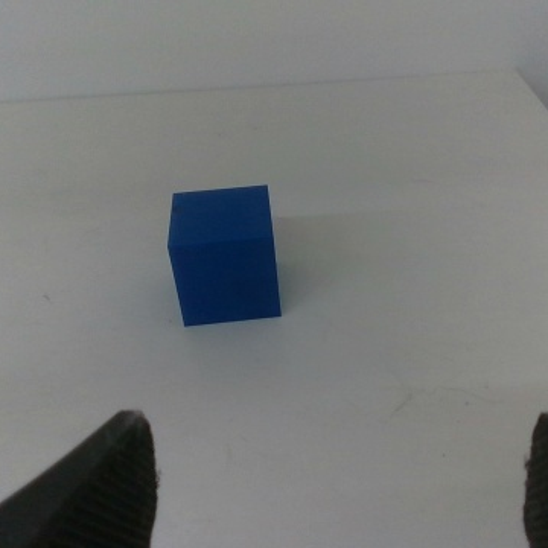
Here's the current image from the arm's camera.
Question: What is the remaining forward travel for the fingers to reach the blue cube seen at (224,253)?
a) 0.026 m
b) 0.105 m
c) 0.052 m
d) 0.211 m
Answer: d)

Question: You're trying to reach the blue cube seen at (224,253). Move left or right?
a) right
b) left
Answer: b)

